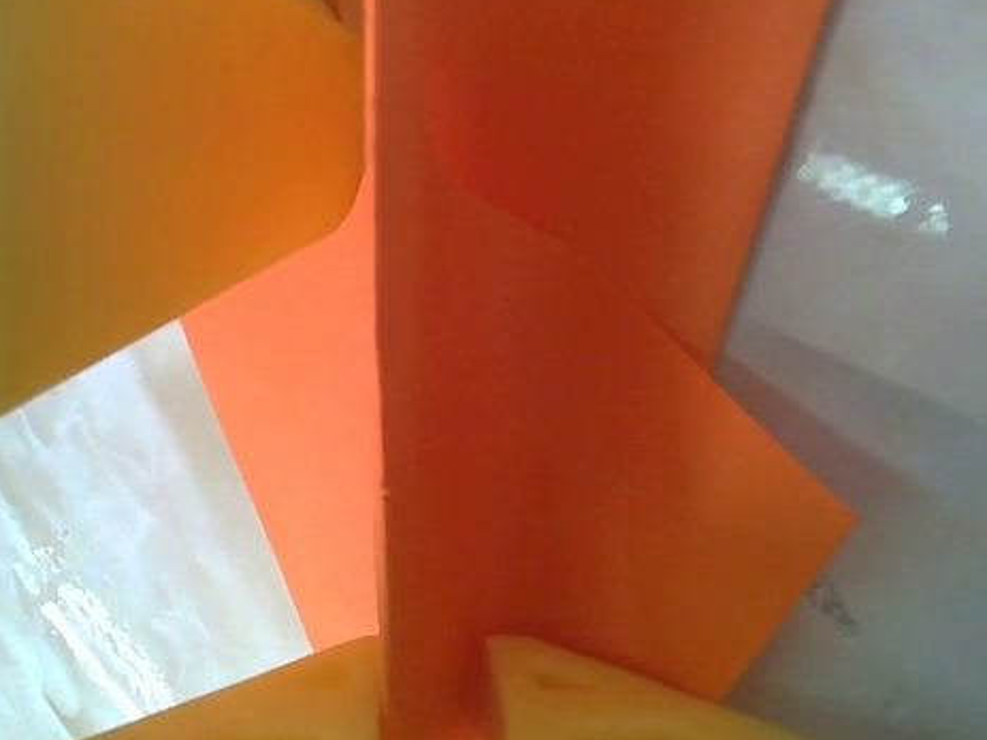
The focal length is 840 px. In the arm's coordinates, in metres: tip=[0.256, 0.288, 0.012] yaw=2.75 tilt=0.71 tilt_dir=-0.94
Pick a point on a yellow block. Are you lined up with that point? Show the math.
Yellow block: pixel (107, 109)
Spot straight below the gripper: (447, 675)
Offset right in the image ≈ 0.008 m, ignoring height (the point only appears left of the landing spot because of the viewpoint)
Offset up in the image ≈ 0.054 m
Image right, in the arm's axes = (cos(yaw), sin(yaw)) = (cos(2.75), sin(2.75)) = (-0.924, 0.382)
Image up, in the arm's axes = (-sin(yaw), cos(yaw)) = (-0.382, -0.924)
Move = offset right × image right + offset up × image up = 0.008 × (-0.924, 0.382) + 0.054 × (-0.382, -0.924) = (-0.028, -0.047) m
Goal = tip + move = (0.256, 0.288) + (-0.028, -0.047) = (0.228, 0.241) m
Distance to move = √((-0.028)² + (-0.047)²) = 0.055 m
Lined up (within 0.02 m)? 0.055 ≥ 0.02, so no
